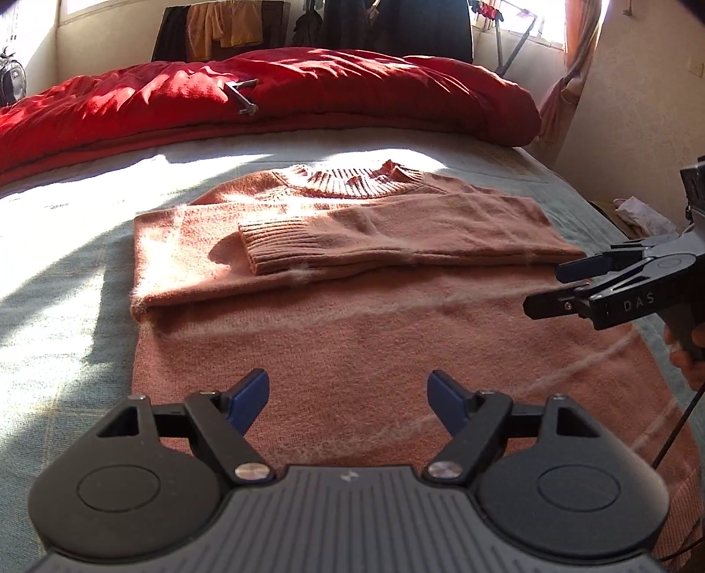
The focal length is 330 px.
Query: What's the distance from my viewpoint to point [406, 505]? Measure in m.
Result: 0.050
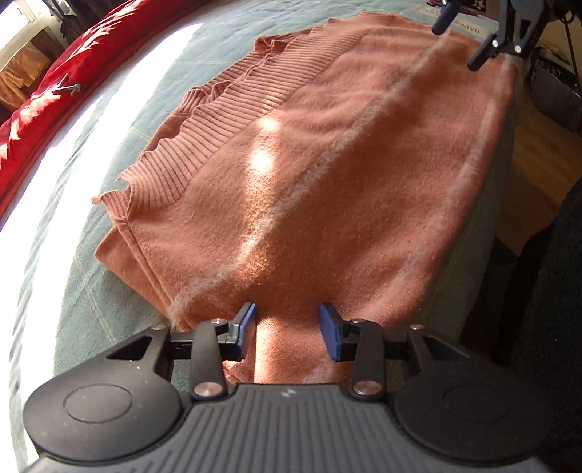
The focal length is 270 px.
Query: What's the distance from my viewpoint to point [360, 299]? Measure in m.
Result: 0.152
